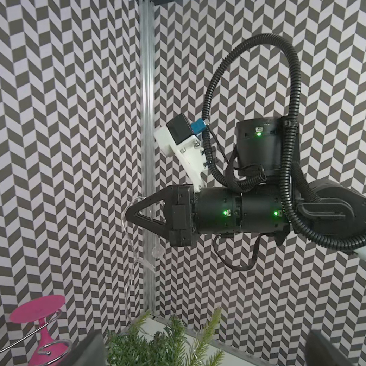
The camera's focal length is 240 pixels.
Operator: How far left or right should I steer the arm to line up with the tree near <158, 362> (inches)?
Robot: 1 to the left
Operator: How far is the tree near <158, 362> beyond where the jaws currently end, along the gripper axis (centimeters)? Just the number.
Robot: 9
